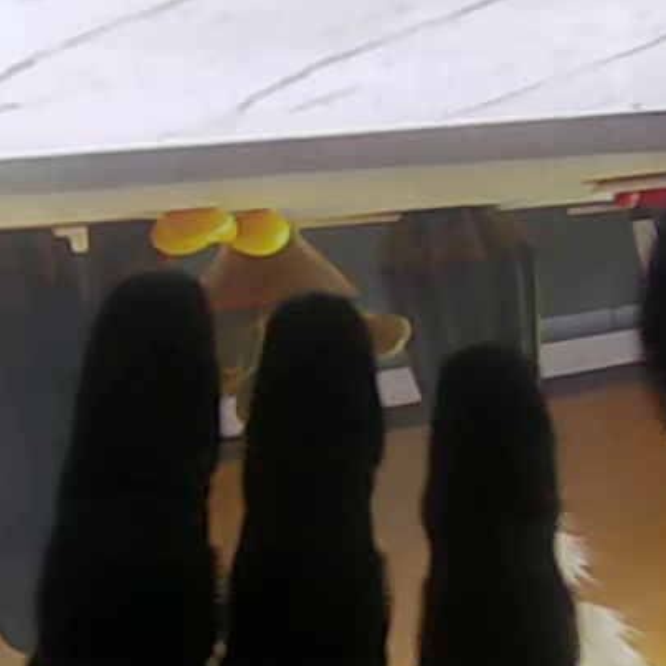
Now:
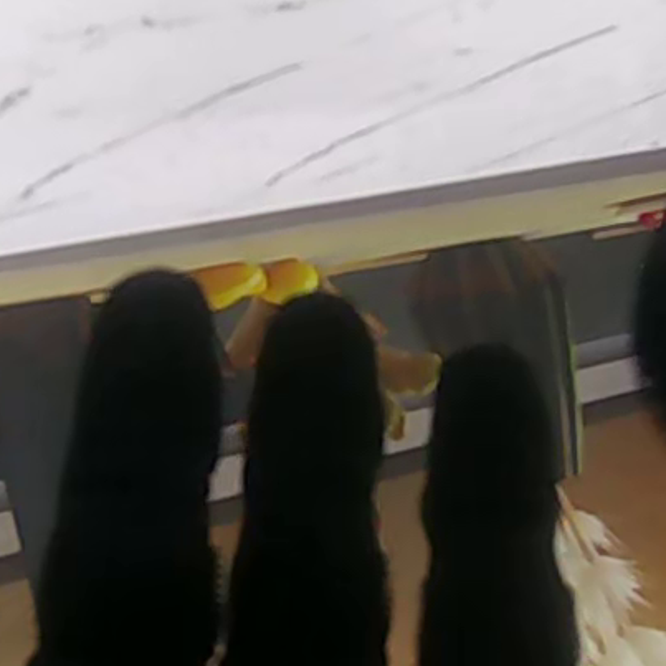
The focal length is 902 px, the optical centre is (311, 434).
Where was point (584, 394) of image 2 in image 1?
[547, 368]
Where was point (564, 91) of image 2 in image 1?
[547, 32]
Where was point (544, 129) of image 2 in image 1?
[525, 74]
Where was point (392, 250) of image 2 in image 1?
[366, 208]
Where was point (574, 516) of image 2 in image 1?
hidden
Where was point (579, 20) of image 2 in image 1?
out of view
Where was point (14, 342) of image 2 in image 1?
out of view
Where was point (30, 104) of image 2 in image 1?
out of view
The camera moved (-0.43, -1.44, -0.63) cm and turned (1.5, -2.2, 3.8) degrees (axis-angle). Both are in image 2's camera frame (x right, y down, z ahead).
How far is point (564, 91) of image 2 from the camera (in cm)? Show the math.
Same point in image 1: (547, 32)
Lens distortion: small
Without the rotation = (547, 32) rotated by (-1.5, 2.2, -3.8) degrees = (555, 40)
Shift in y = 40 - 91 = -51 px
Pixels from centre = 40 - 434 = -394 px
Depth = (focal length * move down - pixels from centre * move ahead) / shift = (902 * (-1.44) - (-394) * (-0.63)) / (-51) = (-1298.88 - 248.22) / (-51) = -1547.1 / (-51) = 30.3 cm
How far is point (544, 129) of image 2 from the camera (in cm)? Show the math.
Same point in image 1: (525, 74)
Lens distortion: small
Without the rotation = (525, 74) rotated by (-1.5, 2.2, -3.8) degrees = (536, 83)
Shift in y = 83 - 129 = -46 px
Pixels from centre = 83 - 434 = -351 px
Depth = (focal length * move down - pixels from centre * move ahead) / shift = (902 * (-1.44) - (-351) * (-0.63)) / (-46) = (-1298.88 - 221.13) / (-46) = -1520.01 / (-46) = 33.0 cm
